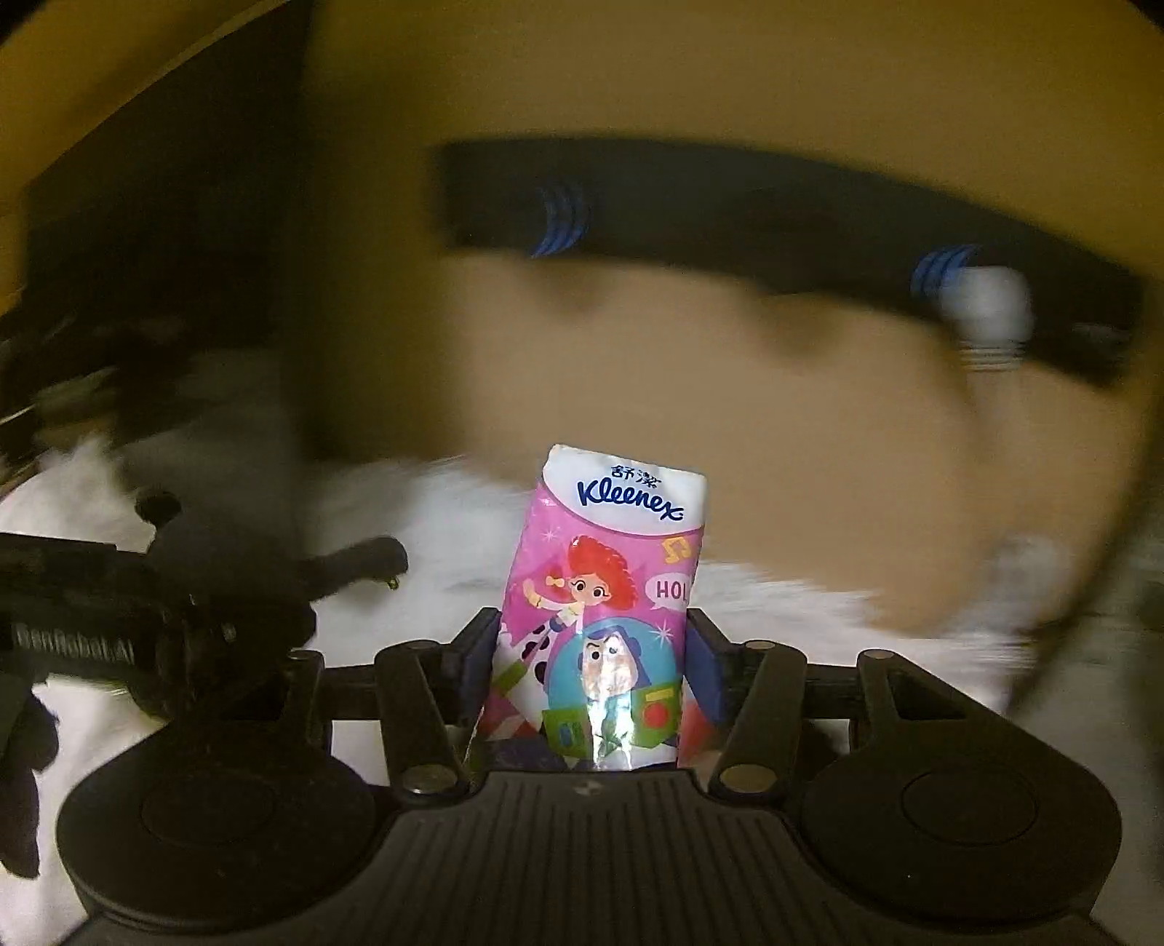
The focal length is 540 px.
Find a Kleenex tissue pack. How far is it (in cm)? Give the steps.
Position in the image: (604, 605)
Opposite edges: (504, 594), (687, 626)
Apparent span = sqrt((687 - 504)^2 + (626 - 594)^2) = 186 px
Real span: about 4.3 cm
Distance = focal length * real span / apparent span = 540 * 4.3 / 186 = 12.5 cm
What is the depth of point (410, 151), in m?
0.325
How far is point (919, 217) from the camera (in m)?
0.239
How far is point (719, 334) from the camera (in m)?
0.332
